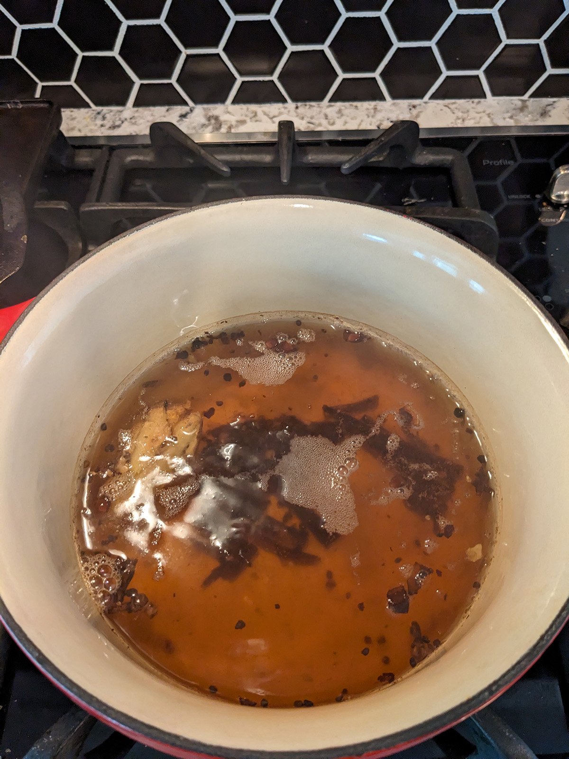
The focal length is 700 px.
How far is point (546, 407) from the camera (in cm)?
45.9
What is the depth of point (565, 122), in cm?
62.5
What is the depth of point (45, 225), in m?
0.553
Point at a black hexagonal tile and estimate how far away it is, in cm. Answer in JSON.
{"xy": [515, 70], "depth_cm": 61.0}
